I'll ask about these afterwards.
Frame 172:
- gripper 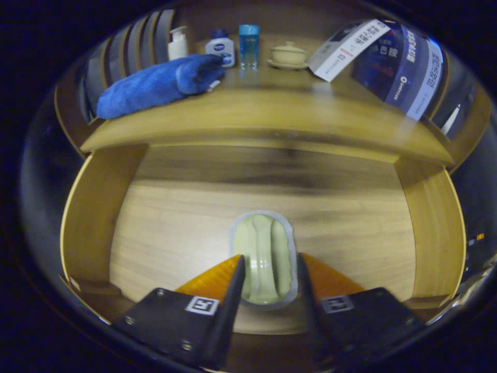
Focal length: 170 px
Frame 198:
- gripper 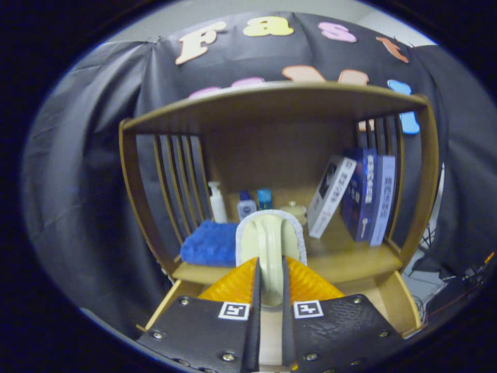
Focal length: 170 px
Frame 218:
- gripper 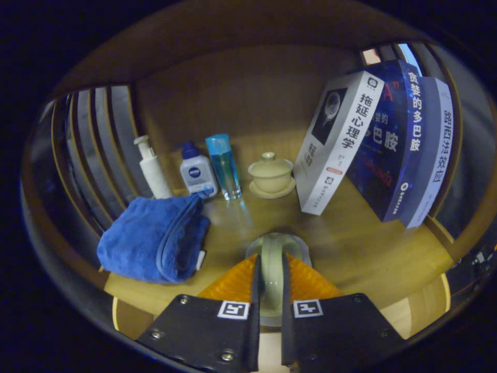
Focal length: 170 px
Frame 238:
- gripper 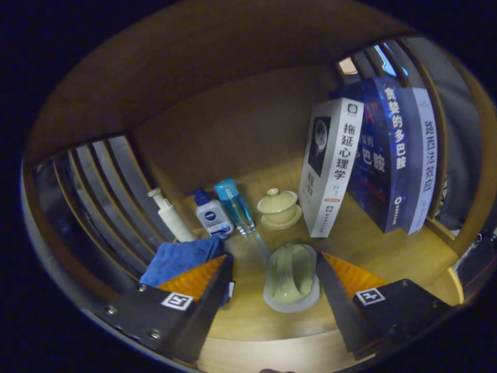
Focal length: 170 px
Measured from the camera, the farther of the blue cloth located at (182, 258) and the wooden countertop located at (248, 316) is the blue cloth.
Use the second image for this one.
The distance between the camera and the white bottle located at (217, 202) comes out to 53 centimetres.
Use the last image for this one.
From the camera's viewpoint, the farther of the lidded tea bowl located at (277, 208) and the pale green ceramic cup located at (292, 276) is the lidded tea bowl.
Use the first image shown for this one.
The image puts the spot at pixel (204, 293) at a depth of 8 centimetres.
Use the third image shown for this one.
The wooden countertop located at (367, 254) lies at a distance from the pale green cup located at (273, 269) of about 14 centimetres.
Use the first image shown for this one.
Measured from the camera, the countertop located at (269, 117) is 14 centimetres away.
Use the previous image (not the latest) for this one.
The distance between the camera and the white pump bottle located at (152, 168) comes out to 30 centimetres.
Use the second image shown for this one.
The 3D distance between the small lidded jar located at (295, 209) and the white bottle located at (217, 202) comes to 24 centimetres.
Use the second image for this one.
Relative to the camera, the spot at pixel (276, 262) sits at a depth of 12 centimetres.
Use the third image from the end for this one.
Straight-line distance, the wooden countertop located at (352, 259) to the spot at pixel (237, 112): 45 centimetres.
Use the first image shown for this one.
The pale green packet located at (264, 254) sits 15 centimetres from the camera.
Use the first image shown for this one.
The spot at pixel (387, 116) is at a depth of 15 centimetres.
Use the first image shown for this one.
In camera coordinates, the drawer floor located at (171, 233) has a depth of 21 centimetres.
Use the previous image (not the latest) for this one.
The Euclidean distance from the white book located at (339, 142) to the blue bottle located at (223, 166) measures 19 centimetres.
